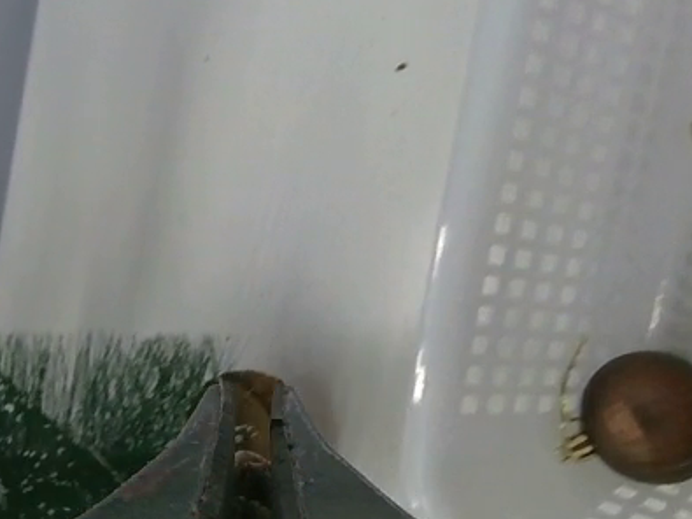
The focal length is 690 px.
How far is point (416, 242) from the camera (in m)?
0.356
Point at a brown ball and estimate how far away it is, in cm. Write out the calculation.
Location: (654, 409)
Edge pixels: (654, 351), (654, 483)
Size in pixels = 483 - 351 = 132 px
Physical size: about 4.6 cm
Depth = focal length * physical size / size in pixels = 690 * 4.6 / 132 = 24.0 cm
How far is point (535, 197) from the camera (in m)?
0.239
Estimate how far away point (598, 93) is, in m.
0.251
